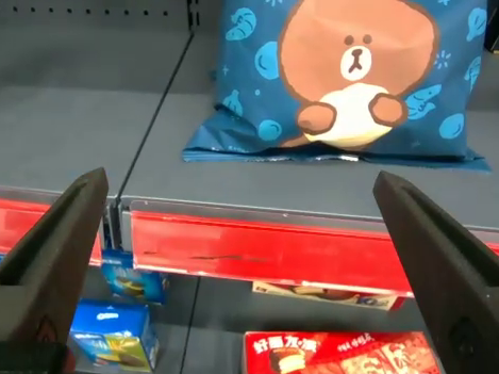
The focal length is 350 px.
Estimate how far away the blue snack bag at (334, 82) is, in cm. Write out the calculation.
True size: about 16.4 cm
Edge pixels: (217, 82), (475, 84)
Size in the image = sqrt((475 - 217)^2 + (84 - 82)^2) = 258 px
Depth = focal length * true size / size in the image = 350 * 16.4 / 258 = 22.2 cm
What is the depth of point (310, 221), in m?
0.222
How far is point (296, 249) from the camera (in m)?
0.230
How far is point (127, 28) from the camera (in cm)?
43.4
